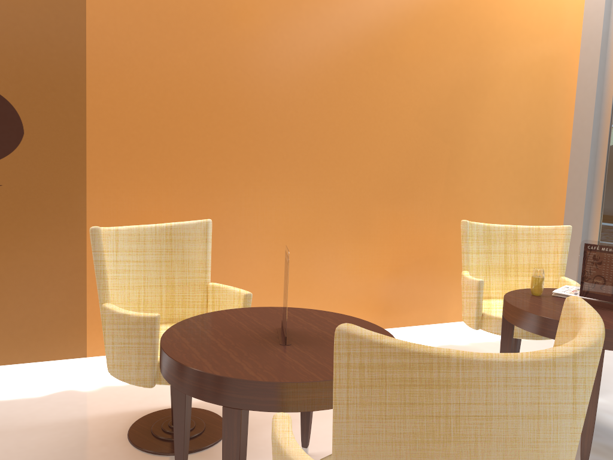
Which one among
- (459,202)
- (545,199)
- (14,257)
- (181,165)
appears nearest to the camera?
(14,257)

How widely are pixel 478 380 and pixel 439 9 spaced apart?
3715mm

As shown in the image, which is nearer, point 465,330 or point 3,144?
point 3,144

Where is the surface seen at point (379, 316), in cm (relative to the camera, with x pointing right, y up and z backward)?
(57, -67, -413)

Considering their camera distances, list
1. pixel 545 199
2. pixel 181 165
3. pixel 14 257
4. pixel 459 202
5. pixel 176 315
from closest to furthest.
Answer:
1. pixel 176 315
2. pixel 14 257
3. pixel 181 165
4. pixel 459 202
5. pixel 545 199

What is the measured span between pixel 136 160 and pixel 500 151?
2.91 m

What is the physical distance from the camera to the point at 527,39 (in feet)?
14.5

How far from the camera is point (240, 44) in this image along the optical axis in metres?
3.44

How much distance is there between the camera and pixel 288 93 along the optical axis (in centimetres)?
361

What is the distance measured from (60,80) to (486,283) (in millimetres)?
3029

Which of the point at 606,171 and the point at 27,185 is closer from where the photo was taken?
the point at 27,185

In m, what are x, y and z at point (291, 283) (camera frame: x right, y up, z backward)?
(-0.11, -0.38, -3.79)

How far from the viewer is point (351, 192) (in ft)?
12.8

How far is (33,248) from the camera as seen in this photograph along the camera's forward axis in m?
3.08

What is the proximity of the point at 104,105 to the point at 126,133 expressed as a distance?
0.20 m

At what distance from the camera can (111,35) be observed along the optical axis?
3.12 metres

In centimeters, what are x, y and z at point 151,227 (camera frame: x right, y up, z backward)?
(-81, 1, -278)

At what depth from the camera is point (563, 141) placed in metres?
4.71

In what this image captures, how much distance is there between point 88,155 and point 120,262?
886 millimetres

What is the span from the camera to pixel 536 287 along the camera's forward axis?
2882 mm

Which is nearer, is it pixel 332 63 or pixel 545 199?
pixel 332 63

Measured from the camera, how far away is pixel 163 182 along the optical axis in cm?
334

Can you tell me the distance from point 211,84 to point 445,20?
1914 millimetres
